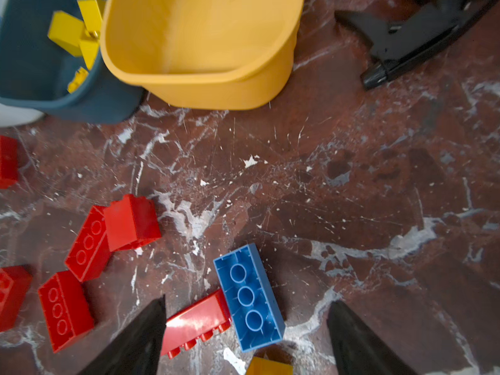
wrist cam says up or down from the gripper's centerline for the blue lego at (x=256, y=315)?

Down

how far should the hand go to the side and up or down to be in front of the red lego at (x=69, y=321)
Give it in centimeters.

Left 17.0 cm, down 11.5 cm

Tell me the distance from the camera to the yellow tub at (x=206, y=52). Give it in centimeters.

21.9 cm

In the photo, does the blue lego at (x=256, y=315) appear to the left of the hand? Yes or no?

No

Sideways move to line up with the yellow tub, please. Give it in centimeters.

Left 3.5 cm

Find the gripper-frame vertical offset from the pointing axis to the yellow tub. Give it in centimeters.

Up 10.7 cm

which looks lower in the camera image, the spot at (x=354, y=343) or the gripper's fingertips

The spot at (x=354, y=343)

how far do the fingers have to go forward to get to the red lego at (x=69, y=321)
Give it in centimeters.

7.1 cm

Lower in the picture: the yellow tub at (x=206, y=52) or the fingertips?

The fingertips

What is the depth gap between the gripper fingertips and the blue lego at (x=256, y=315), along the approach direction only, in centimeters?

3.8 cm

